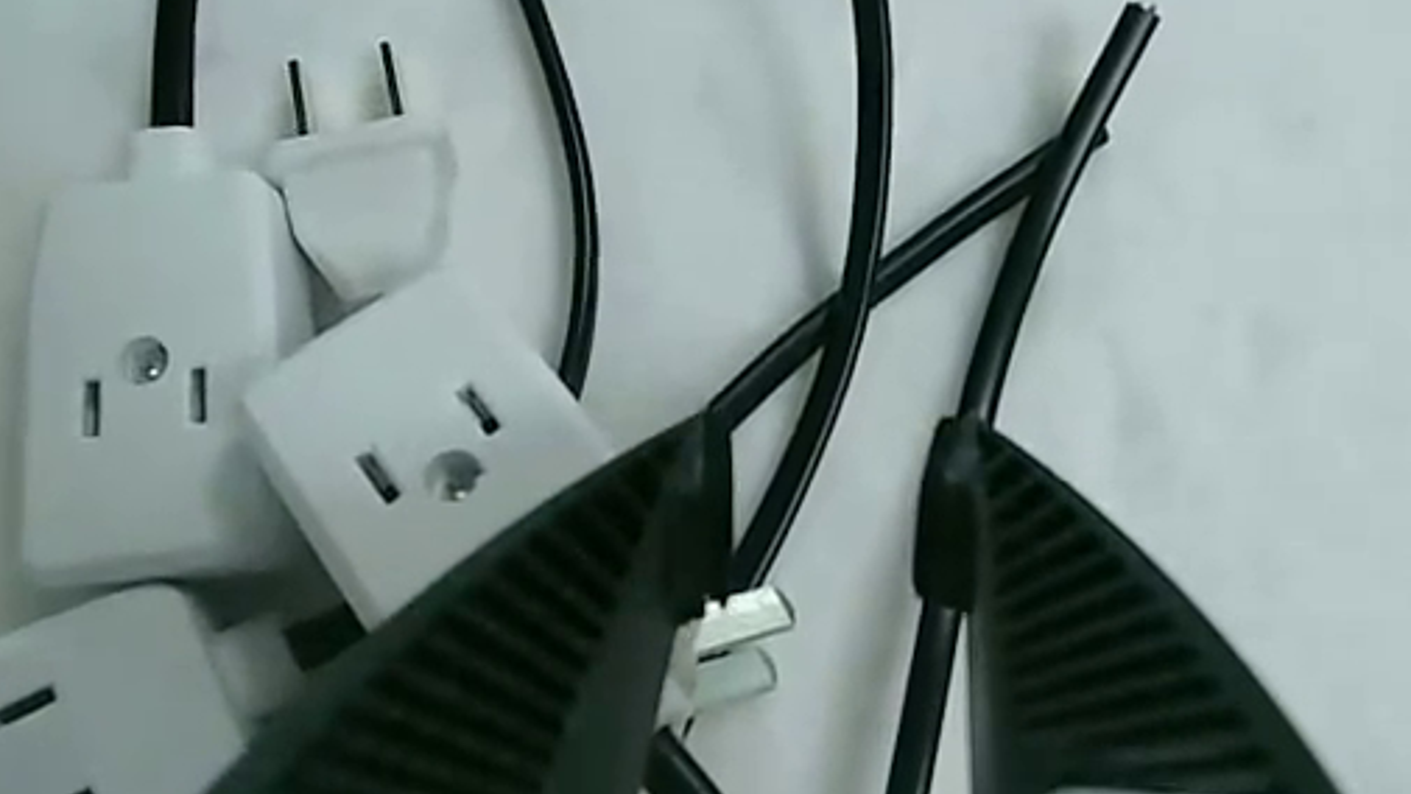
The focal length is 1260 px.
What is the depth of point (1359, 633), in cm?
17.3
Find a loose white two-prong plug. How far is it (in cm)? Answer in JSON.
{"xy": [364, 191], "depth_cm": 16.8}
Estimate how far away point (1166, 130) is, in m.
0.192
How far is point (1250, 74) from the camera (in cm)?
19.5
